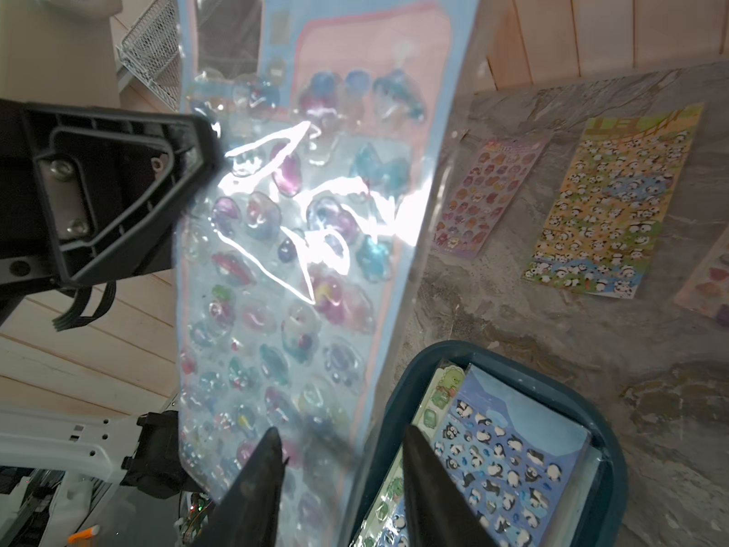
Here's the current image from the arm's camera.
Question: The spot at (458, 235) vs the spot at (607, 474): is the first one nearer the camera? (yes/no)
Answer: no

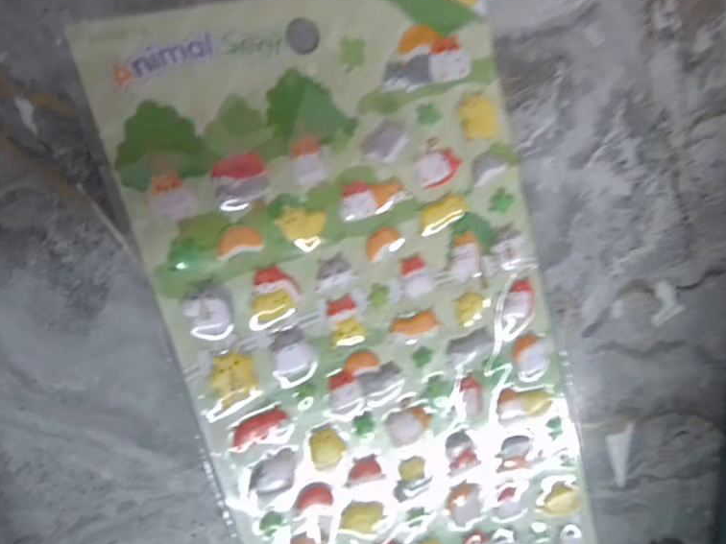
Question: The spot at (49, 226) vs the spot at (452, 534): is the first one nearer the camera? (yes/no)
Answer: yes

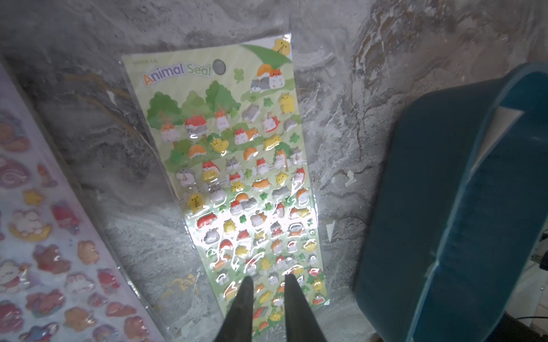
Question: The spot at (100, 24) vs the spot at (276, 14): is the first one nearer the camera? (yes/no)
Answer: yes

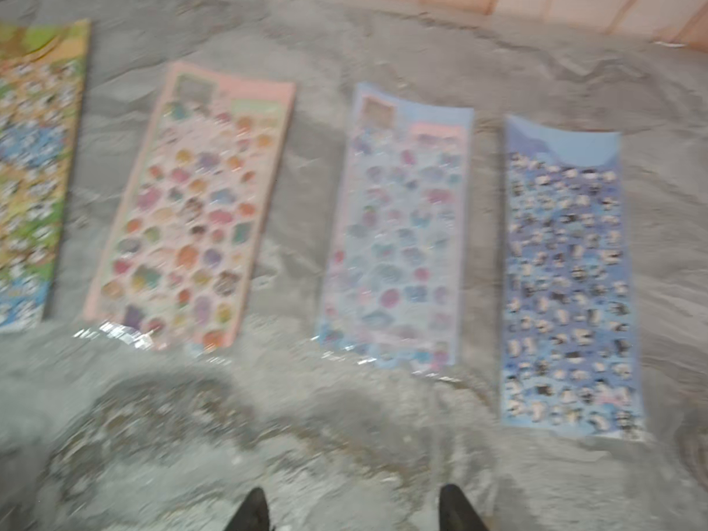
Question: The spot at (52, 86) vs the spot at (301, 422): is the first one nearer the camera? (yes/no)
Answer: no

